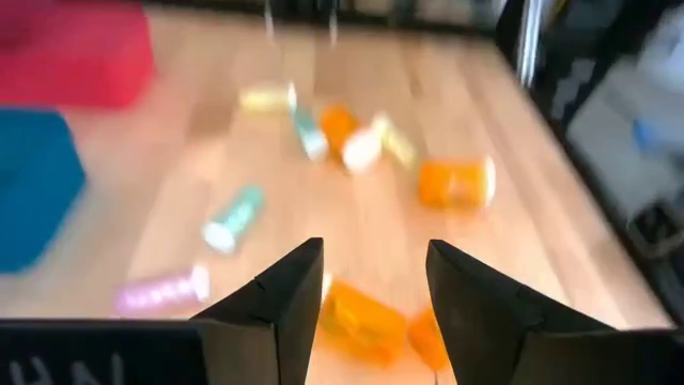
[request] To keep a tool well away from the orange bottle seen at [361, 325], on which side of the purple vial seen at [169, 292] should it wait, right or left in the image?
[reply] left
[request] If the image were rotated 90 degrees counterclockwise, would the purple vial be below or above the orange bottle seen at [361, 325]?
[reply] below
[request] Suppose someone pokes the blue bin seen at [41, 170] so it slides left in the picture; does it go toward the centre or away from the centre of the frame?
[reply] away from the centre
